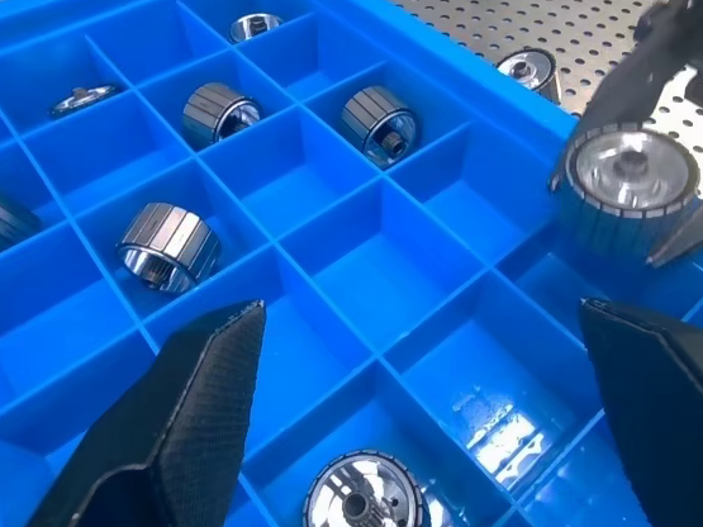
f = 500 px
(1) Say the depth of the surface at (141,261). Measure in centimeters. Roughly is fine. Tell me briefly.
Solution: From the viewpoint of this photo, the surface at (141,261) is 19 cm away.
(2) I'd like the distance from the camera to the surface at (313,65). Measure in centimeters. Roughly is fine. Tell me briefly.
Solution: The distance between the lens and the surface at (313,65) is 28 cm.
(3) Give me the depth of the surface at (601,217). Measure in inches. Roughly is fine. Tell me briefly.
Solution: In this image, the depth of the surface at (601,217) is roughly 6 in.
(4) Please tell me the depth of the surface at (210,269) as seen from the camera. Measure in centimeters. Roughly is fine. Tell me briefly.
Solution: The depth of the surface at (210,269) is 20 cm.
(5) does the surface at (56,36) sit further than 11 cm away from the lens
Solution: yes
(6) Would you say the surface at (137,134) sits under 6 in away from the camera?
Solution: no
